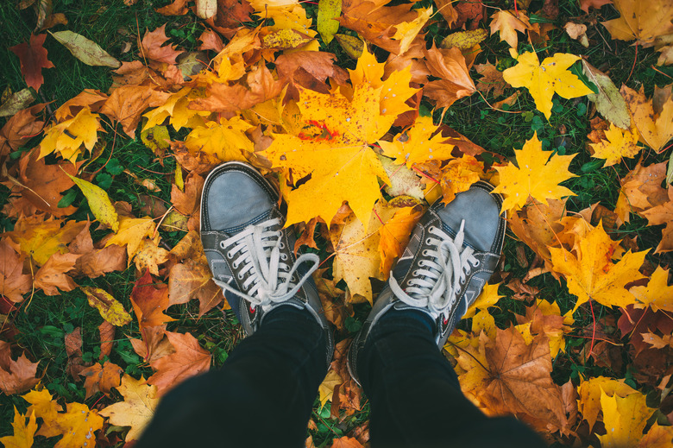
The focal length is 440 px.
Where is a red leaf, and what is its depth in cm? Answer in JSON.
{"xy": [33, 59], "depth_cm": 57.4}
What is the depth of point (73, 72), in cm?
59.7
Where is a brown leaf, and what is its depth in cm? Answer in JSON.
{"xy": [522, 377], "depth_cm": 52.4}
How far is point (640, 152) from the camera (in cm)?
56.1
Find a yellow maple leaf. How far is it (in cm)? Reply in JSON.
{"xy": [337, 147], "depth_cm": 47.6}
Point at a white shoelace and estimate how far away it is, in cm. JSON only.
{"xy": [265, 265], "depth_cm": 57.6}
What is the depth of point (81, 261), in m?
0.592
